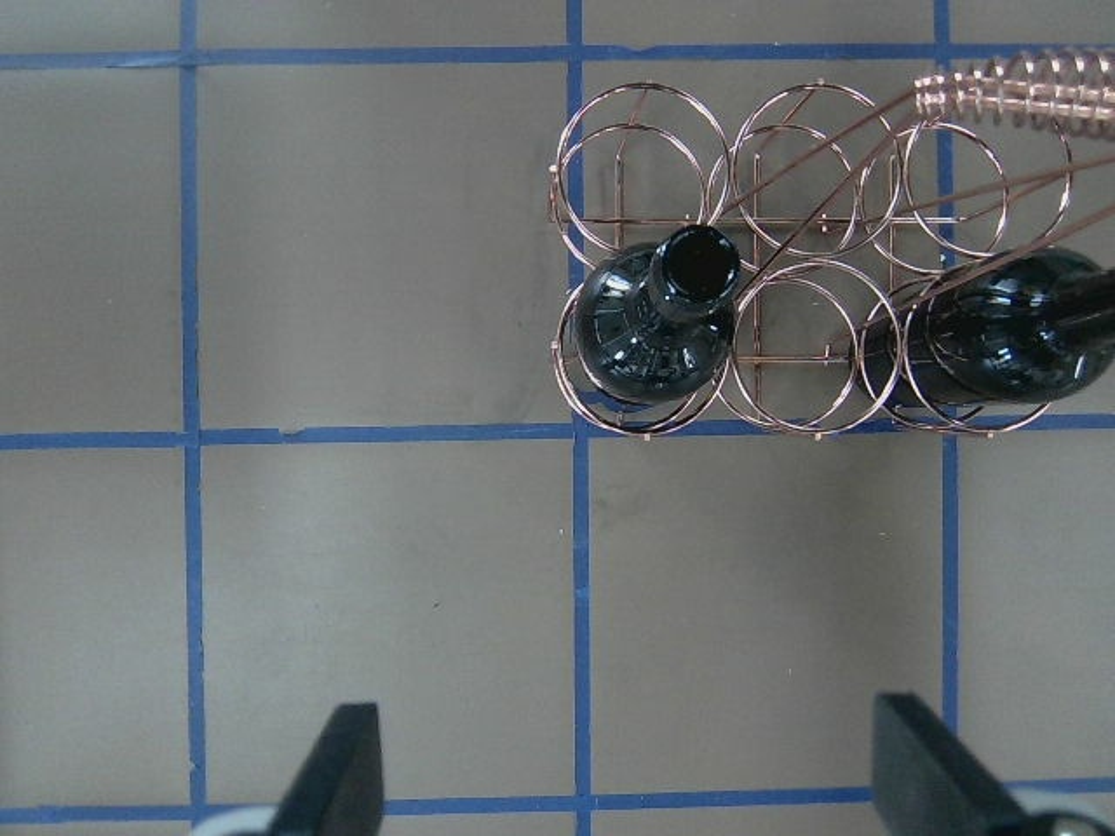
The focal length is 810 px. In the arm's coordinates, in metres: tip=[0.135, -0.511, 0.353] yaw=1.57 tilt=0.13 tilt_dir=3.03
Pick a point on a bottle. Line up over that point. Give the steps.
Bottle: pixel (680, 349)
Going straight down, the gripper lands at: (574, 531)
Offset right in the image ≈ 0.041 m
Offset up in the image ≈ 0.094 m
Image right, in the arm's axes = (cos(yaw), sin(yaw)) = (cos(1.57), sin(1.57)) = (0.001, 1.000)
Image up, in the arm's axes = (-sin(yaw), cos(yaw)) = (-1.000, 0.001)
Move = offset right × image right + offset up × image up = 0.041 × (0.001, 1.000) + 0.094 × (-1.000, 0.001) = (-0.094, 0.041) m
Goal = tip + move = (0.135, -0.511) + (-0.094, 0.041) = (0.041, -0.470) m
Length of the move = √((-0.094)² + 0.041²) = 0.103 m
Already lined up (within 0.02 m)? 0.103 ≥ 0.02, so no
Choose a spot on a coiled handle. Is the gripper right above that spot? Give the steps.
Coiled handle: pixel (1067, 86)
Going straight down, the gripper lands at: (574, 531)
Offset right in the image ≈ 0.111 m
Offset up in the image ≈ 0.137 m
Image right, in the arm's axes = (cos(yaw), sin(yaw)) = (cos(1.57), sin(1.57)) = (0.001, 1.000)
Image up, in the arm's axes = (-sin(yaw), cos(yaw)) = (-1.000, 0.001)
Move = offset right × image right + offset up × image up = 0.111 × (0.001, 1.000) + 0.137 × (-1.000, 0.001) = (-0.137, 0.111) m
Goal = tip + move = (0.135, -0.511) + (-0.137, 0.111) = (-0.002, -0.400) m
Length of the move = √((-0.137)² + 0.111²) = 0.176 m
Lined up (within 0.02 m)? 0.176 ≥ 0.02, so no
